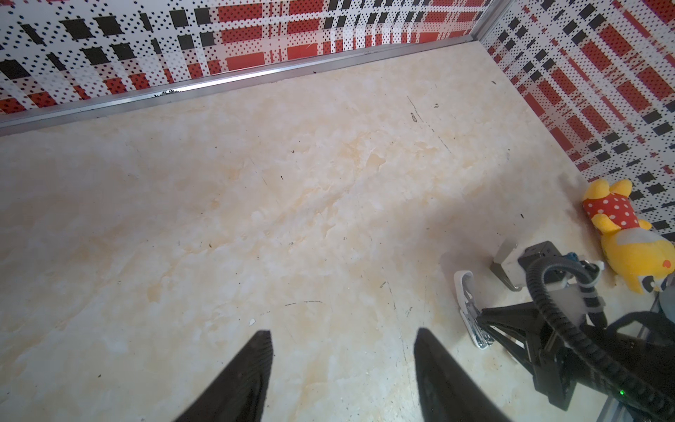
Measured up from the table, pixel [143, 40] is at 0.042 m.
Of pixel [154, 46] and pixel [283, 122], pixel [154, 46] is higher.
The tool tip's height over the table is 0.229 m.
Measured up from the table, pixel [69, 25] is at 0.069 m.
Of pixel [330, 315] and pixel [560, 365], pixel [330, 315] is lower.
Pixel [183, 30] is 0.049 m above the table.
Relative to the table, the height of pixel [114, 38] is 0.049 m.
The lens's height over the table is 0.331 m.
